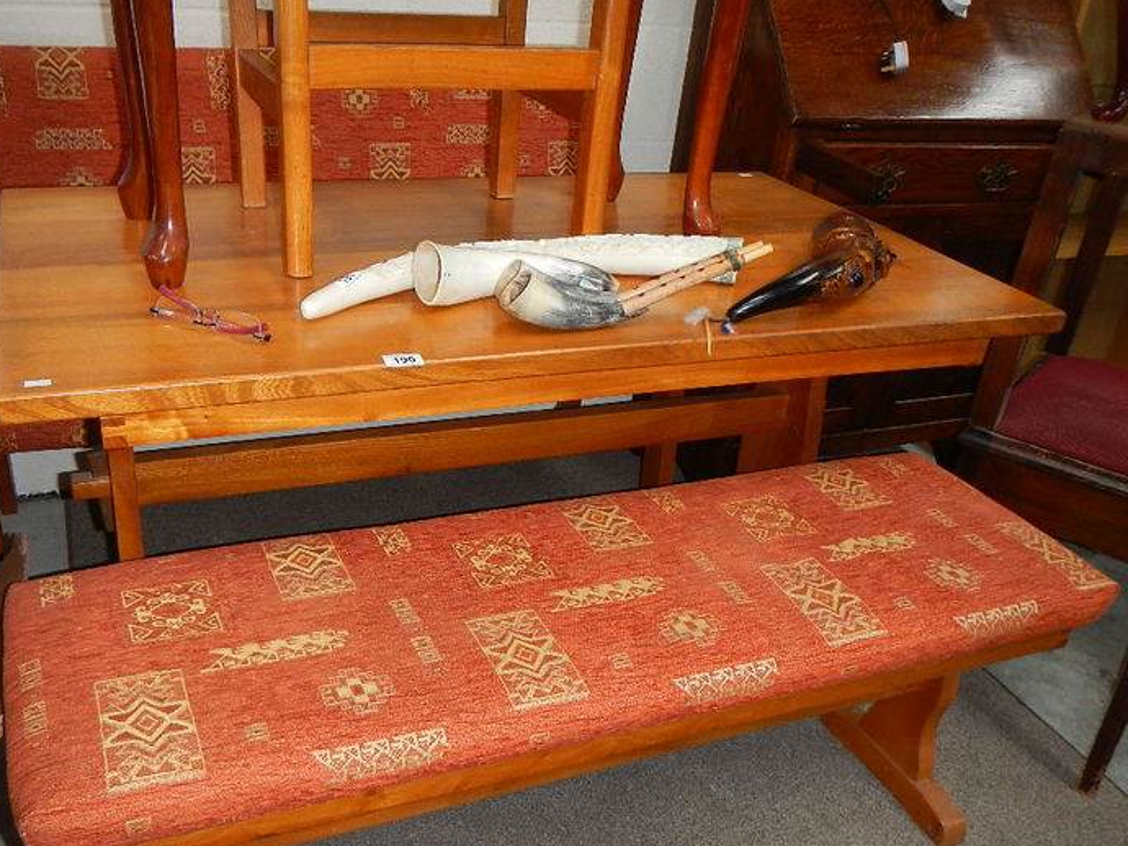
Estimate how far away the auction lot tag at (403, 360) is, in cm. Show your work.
Endpoints: (382, 361), (424, 359)
Physical size: about 4.5 cm
Apparent size = sqrt((424 - 382)^2 + (361 - 359)^2) = 42 px
Focal length: about 1010 px
Depth = focal length * physical size / apparent size = 1010 * 4.5 / 42 = 108.2 cm
